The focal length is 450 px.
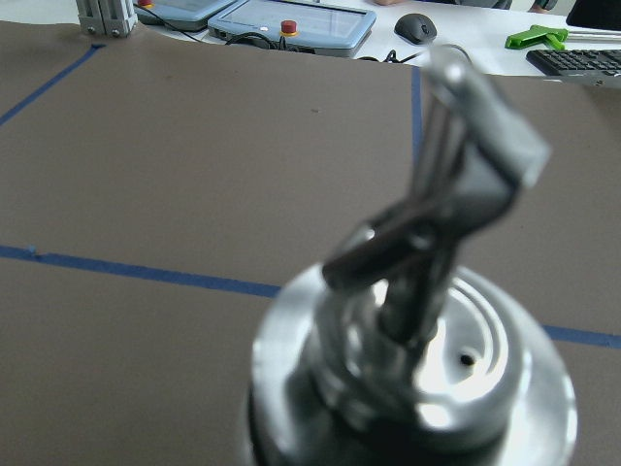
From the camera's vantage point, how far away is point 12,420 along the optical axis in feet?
0.731

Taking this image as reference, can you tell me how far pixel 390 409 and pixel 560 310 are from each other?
210 millimetres

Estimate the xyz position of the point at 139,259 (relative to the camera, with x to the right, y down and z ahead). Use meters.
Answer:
(-0.118, 0.019, 0.308)

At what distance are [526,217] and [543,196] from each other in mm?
40

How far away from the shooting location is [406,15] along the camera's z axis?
1.041m

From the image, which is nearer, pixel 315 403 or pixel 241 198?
pixel 315 403

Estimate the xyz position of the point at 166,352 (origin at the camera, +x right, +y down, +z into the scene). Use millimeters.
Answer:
(-83, 69, 256)

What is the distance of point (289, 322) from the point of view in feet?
0.600

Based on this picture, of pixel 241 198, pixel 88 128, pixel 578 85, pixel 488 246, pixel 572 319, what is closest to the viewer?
pixel 572 319

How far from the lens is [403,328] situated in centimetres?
14.6

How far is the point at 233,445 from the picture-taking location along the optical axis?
221mm

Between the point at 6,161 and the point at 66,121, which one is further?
the point at 66,121

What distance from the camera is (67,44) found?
0.566 m

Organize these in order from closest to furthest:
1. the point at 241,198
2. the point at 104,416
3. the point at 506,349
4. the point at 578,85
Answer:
the point at 506,349, the point at 104,416, the point at 241,198, the point at 578,85

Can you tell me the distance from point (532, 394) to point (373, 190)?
23.9 centimetres

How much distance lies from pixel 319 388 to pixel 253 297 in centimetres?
14.3

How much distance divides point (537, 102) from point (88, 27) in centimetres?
56.1

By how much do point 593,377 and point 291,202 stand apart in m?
0.234

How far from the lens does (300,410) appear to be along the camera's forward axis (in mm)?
153

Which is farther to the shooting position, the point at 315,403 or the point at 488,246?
the point at 488,246

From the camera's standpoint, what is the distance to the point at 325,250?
0.324 m

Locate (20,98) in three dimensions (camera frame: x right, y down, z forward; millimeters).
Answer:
(-301, -138, 463)

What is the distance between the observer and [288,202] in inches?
14.30
